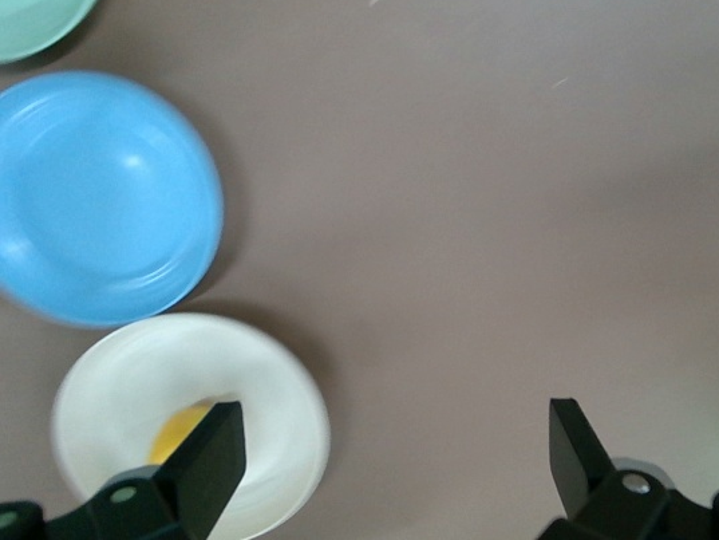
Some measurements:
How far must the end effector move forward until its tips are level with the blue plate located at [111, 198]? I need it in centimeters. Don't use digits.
Twenty-six centimetres

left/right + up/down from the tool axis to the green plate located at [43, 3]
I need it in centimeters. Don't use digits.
Left twenty-seven centimetres, up nineteen centimetres

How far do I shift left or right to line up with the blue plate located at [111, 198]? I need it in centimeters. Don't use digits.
Left twenty-four centimetres

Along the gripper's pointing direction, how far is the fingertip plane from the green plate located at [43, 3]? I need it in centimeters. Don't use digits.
Twenty-four centimetres

